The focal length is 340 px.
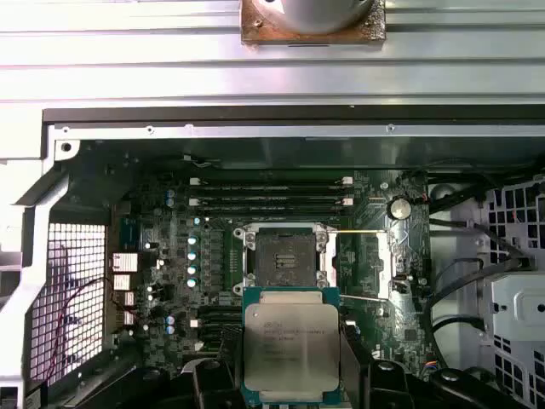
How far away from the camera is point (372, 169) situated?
0.34 metres

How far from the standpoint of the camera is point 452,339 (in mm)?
338

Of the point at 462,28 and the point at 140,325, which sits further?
the point at 462,28

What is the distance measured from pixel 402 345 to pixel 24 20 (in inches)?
20.73

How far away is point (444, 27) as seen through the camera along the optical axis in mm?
359

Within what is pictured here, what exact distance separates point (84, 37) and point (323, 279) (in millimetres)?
362

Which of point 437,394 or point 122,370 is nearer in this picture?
point 437,394

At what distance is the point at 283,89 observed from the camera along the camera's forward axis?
358 millimetres

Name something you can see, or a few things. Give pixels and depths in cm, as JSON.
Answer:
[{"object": "cpu", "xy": [289, 345], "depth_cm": 15.1}]

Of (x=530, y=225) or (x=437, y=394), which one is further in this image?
(x=530, y=225)

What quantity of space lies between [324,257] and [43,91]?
0.35 meters

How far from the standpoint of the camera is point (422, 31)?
35.9 centimetres

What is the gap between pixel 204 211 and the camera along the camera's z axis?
33.7 centimetres

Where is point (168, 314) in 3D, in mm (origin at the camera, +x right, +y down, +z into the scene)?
(-101, 105, 331)

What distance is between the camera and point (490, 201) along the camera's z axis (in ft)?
1.10

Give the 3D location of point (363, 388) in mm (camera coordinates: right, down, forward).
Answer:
(31, 60, 111)

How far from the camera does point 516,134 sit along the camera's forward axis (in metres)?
0.19

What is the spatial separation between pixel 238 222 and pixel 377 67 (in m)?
0.22
